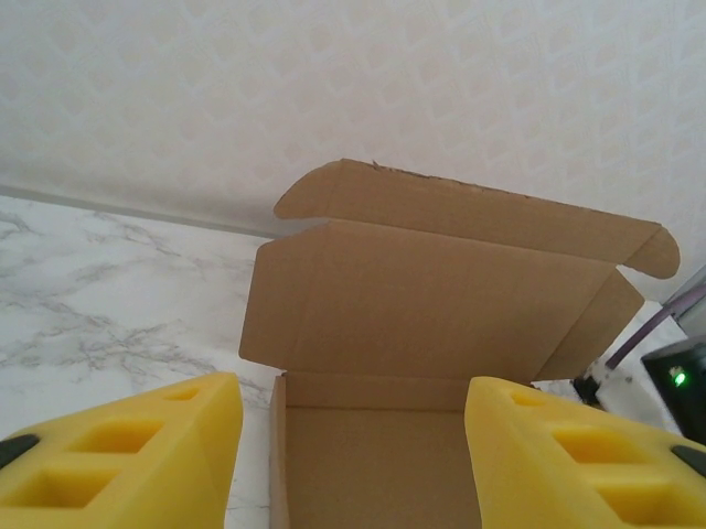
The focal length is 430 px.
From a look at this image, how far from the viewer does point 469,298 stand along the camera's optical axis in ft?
1.170

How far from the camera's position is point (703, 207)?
66.3 centimetres

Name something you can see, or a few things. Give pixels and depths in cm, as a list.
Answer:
- box tray (370, 464): 39.8 cm

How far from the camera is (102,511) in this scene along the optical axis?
1.95 inches

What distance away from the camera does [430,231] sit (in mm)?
305

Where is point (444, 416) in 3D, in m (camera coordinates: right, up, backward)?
(0.099, -0.164, -0.460)

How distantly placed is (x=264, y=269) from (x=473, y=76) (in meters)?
0.355

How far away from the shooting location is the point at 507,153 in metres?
0.572

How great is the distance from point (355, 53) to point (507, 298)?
0.308 meters

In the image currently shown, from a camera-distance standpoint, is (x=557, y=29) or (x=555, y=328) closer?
(x=555, y=328)

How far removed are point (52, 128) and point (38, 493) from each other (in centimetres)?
58.0

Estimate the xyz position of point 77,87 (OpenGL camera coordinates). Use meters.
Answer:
(-0.305, 0.195, -0.477)

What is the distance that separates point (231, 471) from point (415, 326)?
0.952ft

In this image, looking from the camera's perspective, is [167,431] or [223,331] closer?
[167,431]

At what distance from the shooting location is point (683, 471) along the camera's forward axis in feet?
0.190

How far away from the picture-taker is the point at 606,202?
642 mm

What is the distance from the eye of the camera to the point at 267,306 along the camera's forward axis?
0.328 m

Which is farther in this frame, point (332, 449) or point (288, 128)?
point (288, 128)
